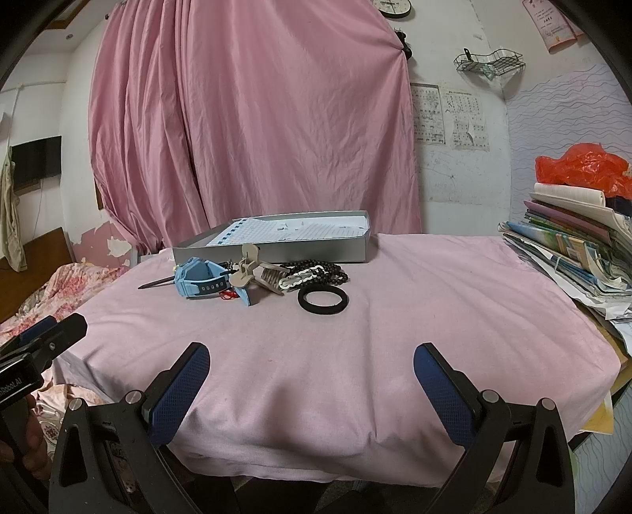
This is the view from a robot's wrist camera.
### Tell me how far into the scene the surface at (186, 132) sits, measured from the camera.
About 32.7 in from the camera.

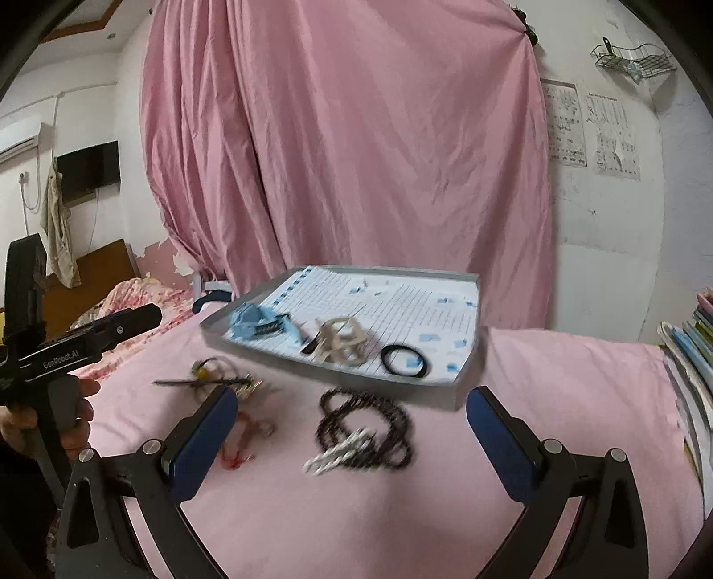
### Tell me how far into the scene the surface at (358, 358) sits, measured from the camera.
About 11.3 in from the camera.

